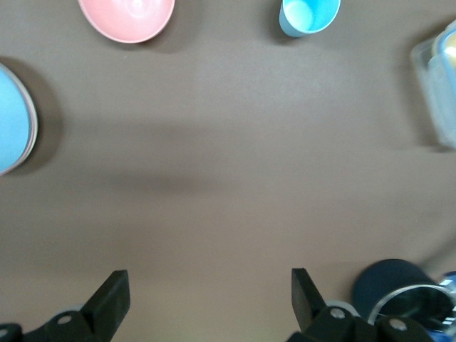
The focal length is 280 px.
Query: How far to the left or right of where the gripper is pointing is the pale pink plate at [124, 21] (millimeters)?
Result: 150 millimeters to the left
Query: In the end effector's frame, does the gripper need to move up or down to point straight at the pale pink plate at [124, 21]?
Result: up
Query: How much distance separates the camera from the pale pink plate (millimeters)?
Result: ~425 millimeters
